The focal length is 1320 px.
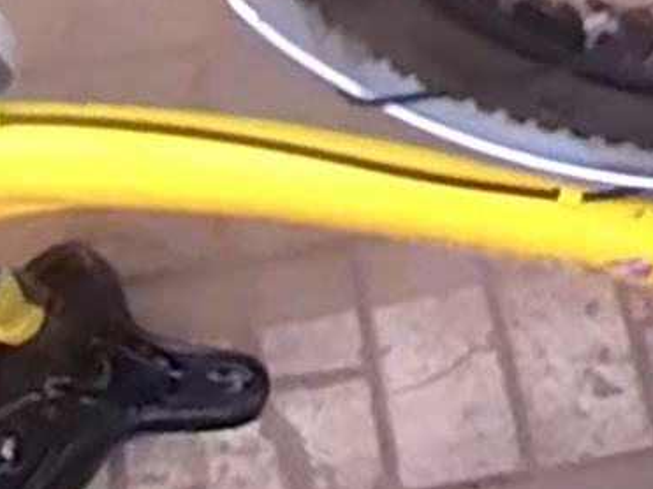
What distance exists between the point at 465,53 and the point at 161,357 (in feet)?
1.772

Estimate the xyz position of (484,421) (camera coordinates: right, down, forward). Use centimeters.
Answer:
(11.6, 12.8, 97.2)

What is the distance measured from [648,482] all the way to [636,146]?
0.512m

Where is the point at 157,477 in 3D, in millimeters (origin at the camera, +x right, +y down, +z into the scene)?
(-123, 169, 979)

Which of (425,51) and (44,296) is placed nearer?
(425,51)

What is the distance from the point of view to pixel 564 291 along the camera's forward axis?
3.295ft

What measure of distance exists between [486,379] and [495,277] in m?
0.078

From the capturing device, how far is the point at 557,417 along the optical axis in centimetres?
97.2

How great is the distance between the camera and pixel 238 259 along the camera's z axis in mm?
1031

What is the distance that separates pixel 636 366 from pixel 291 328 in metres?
0.259

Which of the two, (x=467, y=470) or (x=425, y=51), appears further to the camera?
(x=467, y=470)

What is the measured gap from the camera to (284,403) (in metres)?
0.998

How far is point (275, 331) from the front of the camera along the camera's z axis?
1013 mm

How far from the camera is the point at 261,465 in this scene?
0.984m

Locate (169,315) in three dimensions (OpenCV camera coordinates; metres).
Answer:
(-0.120, 0.054, 1.022)

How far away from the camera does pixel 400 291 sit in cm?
101.8

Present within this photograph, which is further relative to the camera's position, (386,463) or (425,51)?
(386,463)

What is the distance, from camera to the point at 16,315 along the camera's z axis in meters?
0.757

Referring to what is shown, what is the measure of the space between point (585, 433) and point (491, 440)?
68 millimetres

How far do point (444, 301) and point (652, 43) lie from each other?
0.574m

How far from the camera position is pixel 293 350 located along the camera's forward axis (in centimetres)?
100.7
